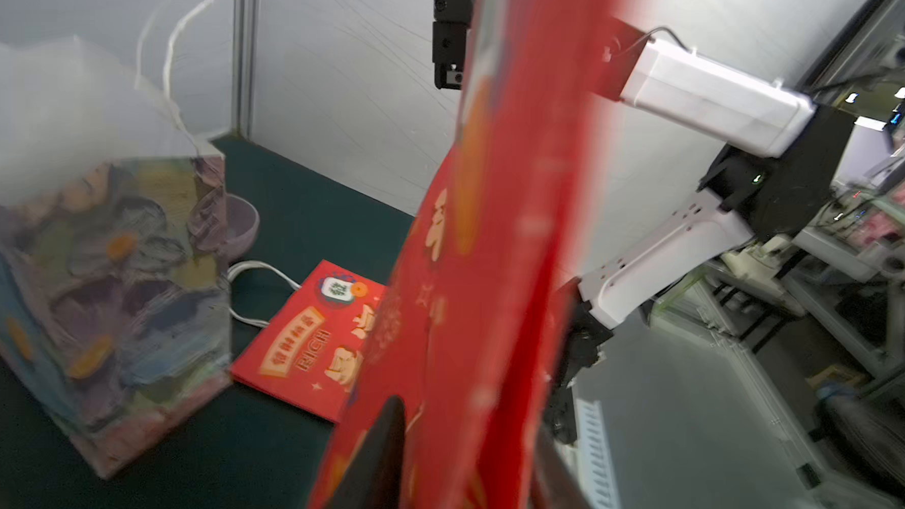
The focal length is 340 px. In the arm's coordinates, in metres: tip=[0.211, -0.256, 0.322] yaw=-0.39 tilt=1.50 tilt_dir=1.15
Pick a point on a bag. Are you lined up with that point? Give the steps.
Bag: at (103, 291)
Spot straight below the gripper: below the image
Offset right in the image ≈ -0.194 m
Offset up in the image ≈ 0.108 m
Image right, in the arm's axes = (cos(yaw), sin(yaw)) = (cos(-0.39), sin(-0.39)) = (0.925, -0.380)
Image up, in the arm's axes = (-sin(yaw), cos(yaw)) = (0.380, 0.925)
Move = offset right × image right + offset up × image up = -0.194 × (0.925, -0.380) + 0.108 × (0.380, 0.925) = (-0.138, 0.174) m
Target = tip + move = (0.211, -0.256) + (-0.138, 0.174) = (0.073, -0.082) m
Length of the move = √((-0.138)² + 0.174²) = 0.222 m
Lined up (within 0.02 m)? 0.222 ≥ 0.02, so no
